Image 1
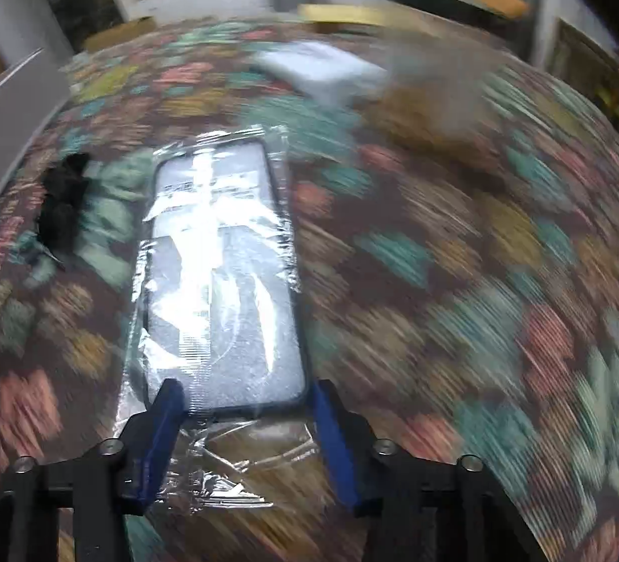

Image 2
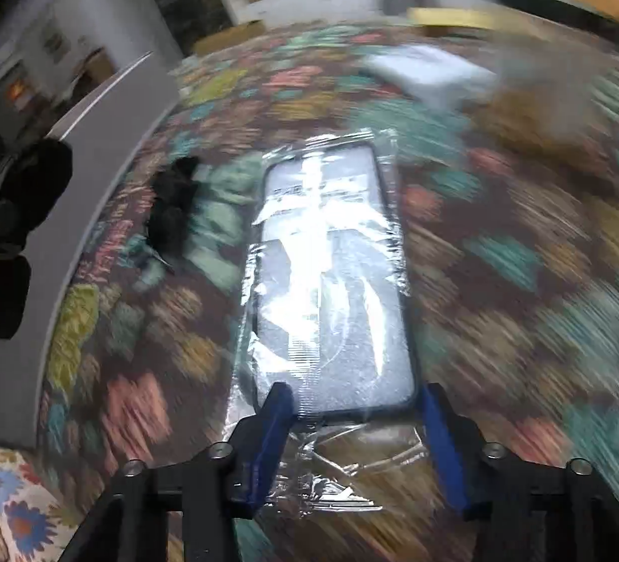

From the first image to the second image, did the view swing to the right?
No
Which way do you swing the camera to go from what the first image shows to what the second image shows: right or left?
Left
